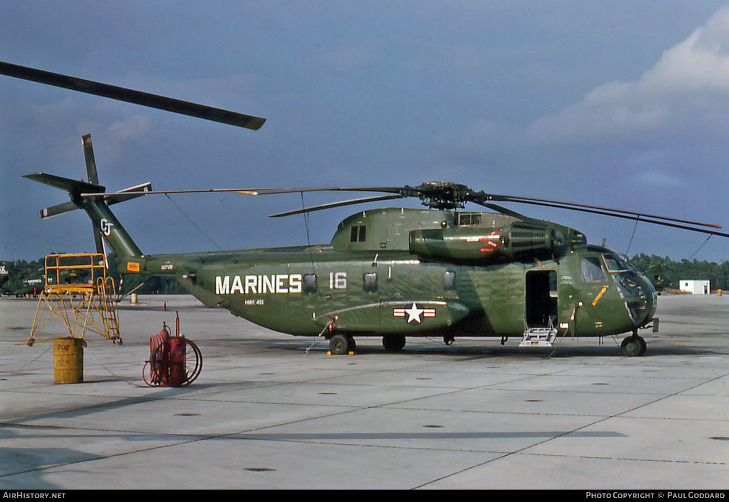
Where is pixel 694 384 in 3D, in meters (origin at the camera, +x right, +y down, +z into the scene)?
(5.95, 2.41, 14.49)

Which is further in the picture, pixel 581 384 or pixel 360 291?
pixel 360 291

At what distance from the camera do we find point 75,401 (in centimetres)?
1281

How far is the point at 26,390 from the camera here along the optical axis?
14.3 m

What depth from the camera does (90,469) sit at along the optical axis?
7.45m

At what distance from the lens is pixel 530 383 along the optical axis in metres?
15.1

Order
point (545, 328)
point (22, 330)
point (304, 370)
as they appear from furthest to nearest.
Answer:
point (22, 330) > point (545, 328) > point (304, 370)

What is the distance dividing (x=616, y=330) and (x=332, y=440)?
13628mm

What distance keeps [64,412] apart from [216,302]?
13015 millimetres

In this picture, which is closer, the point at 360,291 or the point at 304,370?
the point at 304,370

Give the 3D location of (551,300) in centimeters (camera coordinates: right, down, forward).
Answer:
(512, 136, 2202)

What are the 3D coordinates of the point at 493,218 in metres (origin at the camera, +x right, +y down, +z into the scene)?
(3.51, -0.87, 21.83)

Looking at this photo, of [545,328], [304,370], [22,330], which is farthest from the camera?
[22,330]

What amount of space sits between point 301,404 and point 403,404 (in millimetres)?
1570

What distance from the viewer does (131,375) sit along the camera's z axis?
55.8ft

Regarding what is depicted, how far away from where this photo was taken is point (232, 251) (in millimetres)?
25250

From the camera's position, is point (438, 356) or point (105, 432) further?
point (438, 356)

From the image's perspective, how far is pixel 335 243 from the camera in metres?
24.0

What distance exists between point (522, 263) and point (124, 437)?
14.2 m

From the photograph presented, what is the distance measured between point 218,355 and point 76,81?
16.9m

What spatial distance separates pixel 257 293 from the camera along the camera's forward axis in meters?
24.0

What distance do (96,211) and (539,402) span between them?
1926 centimetres

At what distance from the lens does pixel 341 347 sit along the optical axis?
23031 mm
